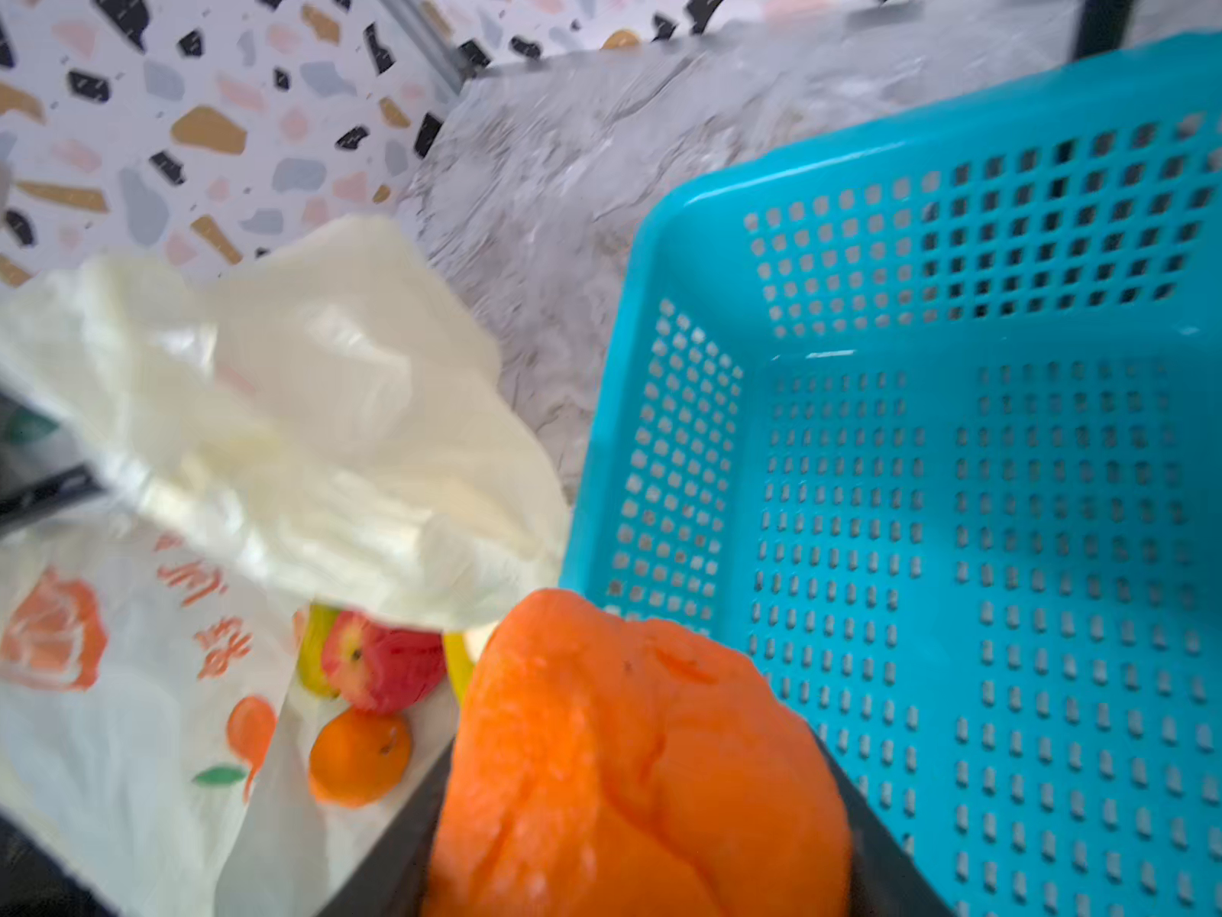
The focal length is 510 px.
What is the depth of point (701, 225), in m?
0.240
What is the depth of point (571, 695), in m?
0.067
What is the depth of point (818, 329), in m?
0.276
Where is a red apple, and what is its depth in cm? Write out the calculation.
Location: (383, 666)
Endpoints: (323, 651), (438, 682)
Span in pixels = sqrt((438 - 323)^2 + (682 - 651)^2) = 119 px
Actual span: about 7.1 cm
Distance from the camera = focal length * actual span / span in pixels = 510 * 7.1 / 119 = 30.4 cm
